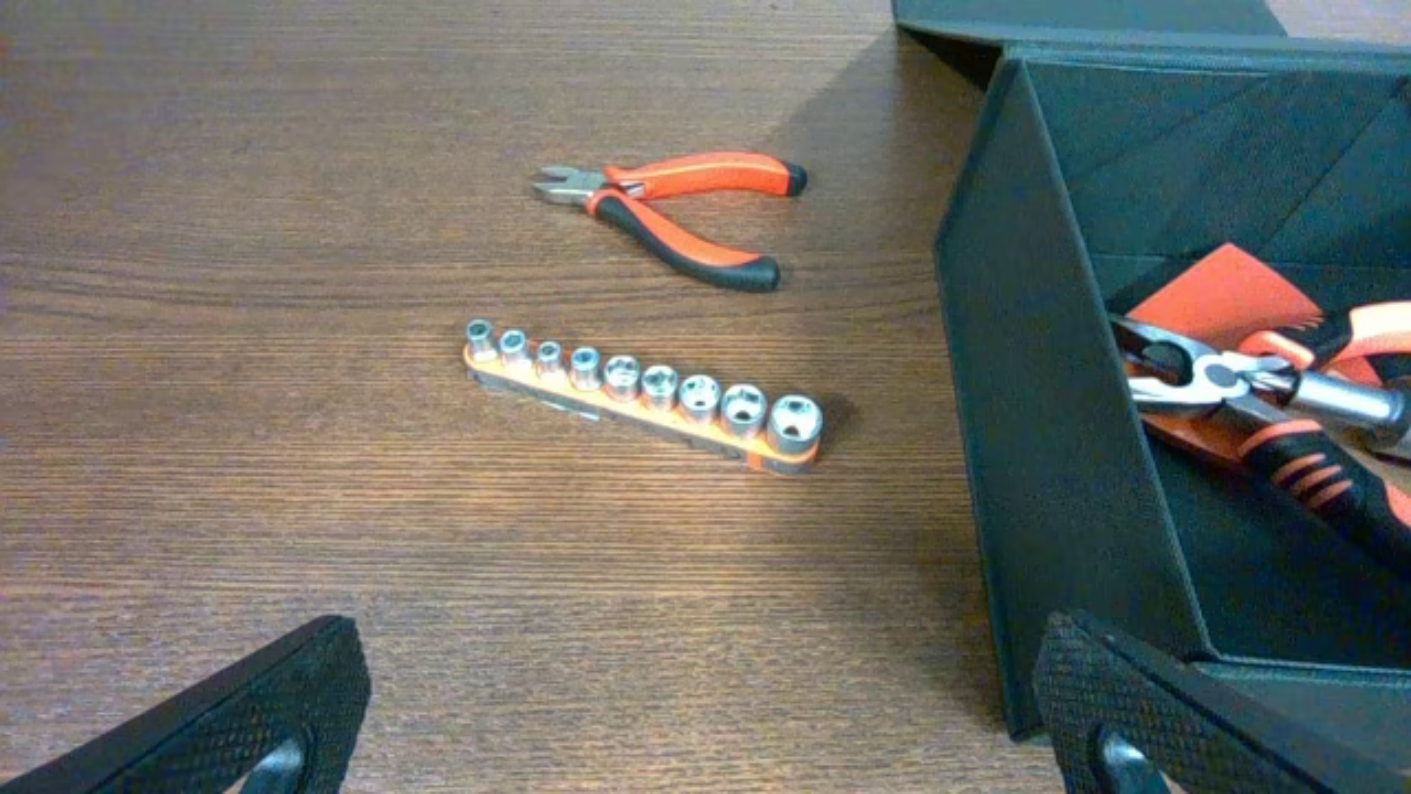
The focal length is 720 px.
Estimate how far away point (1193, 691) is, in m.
0.069
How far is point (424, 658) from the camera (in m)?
0.197
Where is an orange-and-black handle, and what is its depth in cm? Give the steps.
Position in the image: (1290, 453)
Edges: (1322, 517), (1359, 465)
Size in pixels = √((1359 − 1322)² + (517 − 465)²) = 64 px
True size ≈ 1.7 cm
Distance from the camera = focal length × true size ÷ size in pixels = 720 × 1.7 ÷ 64 = 19.1 cm
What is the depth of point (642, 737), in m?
0.187
